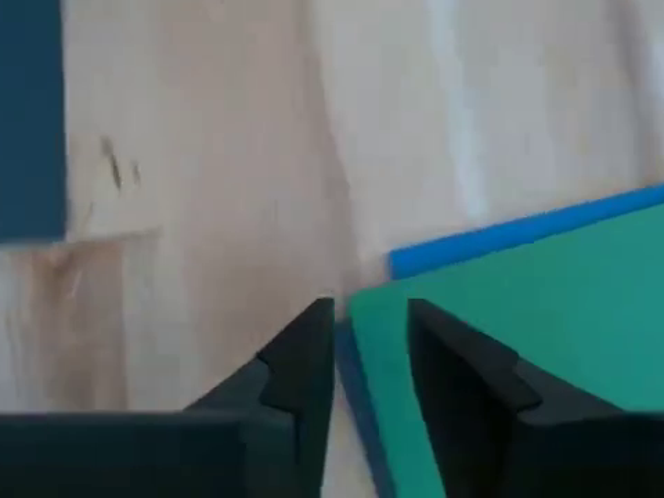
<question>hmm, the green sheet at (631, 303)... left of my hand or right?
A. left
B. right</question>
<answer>B. right</answer>
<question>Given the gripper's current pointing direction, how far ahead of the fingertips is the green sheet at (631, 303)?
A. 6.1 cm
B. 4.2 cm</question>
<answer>B. 4.2 cm</answer>
